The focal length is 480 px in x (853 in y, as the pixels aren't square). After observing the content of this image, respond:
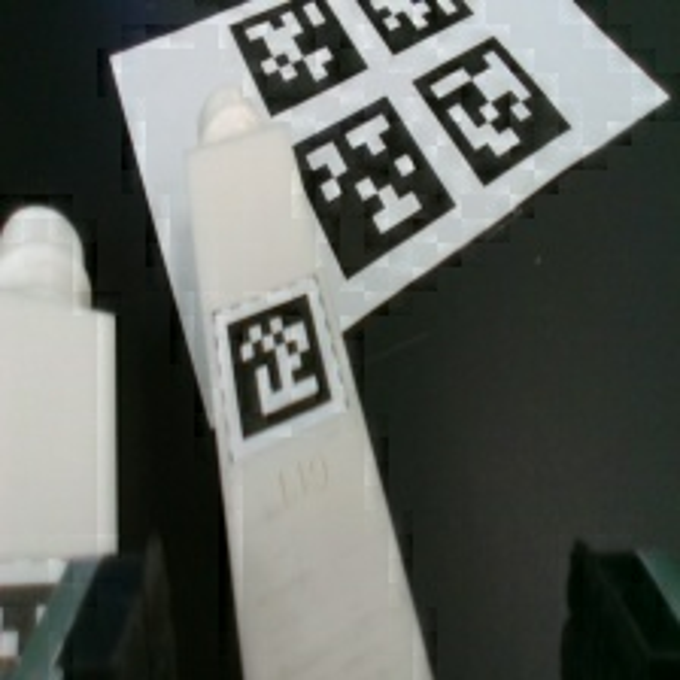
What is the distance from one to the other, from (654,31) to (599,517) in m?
0.175

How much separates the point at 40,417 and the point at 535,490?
120 millimetres

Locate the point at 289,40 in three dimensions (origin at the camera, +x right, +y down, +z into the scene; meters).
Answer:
(-0.026, -0.077, 0.223)

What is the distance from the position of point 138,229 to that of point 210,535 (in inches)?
3.09

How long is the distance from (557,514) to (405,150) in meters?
0.099

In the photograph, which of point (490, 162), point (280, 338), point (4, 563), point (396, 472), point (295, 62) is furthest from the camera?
point (295, 62)

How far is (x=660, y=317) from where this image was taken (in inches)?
6.19

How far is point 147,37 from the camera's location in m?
0.222

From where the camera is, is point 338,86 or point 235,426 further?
point 338,86

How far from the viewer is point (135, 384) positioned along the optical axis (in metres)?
0.143

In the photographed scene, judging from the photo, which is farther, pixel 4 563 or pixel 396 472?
pixel 396 472

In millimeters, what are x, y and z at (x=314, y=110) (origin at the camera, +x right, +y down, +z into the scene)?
(-13, -53, 201)

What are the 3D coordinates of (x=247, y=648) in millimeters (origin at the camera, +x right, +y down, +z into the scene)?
(-17, 30, 83)

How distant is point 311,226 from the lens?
12.6 cm

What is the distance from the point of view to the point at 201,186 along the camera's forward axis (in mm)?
132

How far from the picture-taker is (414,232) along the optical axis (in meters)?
0.172

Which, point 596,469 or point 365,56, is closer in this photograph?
point 596,469

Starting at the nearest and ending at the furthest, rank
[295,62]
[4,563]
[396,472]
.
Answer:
1. [4,563]
2. [396,472]
3. [295,62]

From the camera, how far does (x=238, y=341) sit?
0.110 meters

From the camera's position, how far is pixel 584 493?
13.1 centimetres

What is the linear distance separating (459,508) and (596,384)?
0.052 m

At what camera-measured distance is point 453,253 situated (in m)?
0.168

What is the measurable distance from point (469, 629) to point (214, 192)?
0.091 metres
